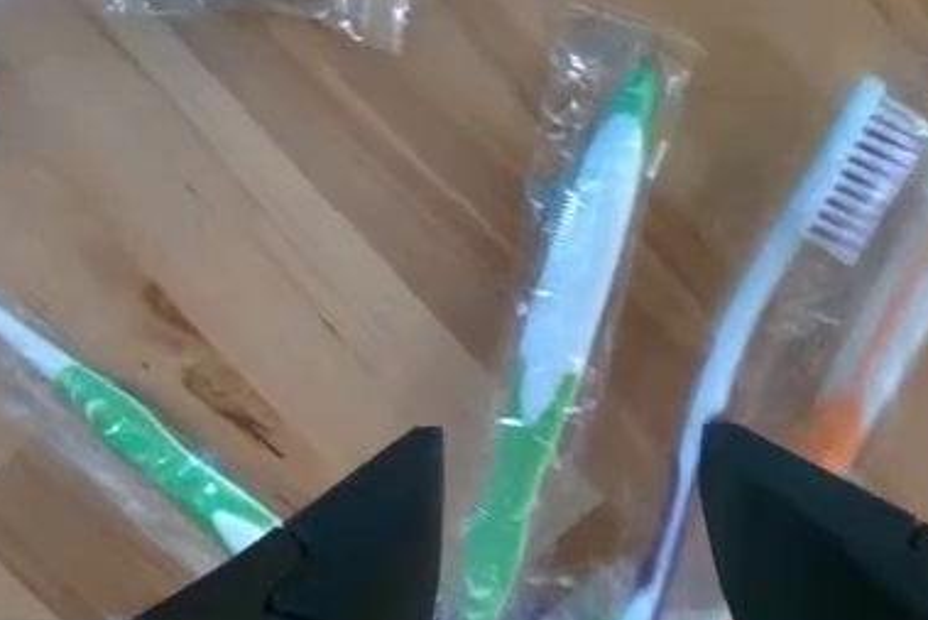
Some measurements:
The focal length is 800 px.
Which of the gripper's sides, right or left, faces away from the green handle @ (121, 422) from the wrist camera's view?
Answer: right
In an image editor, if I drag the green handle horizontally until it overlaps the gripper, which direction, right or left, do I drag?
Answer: right
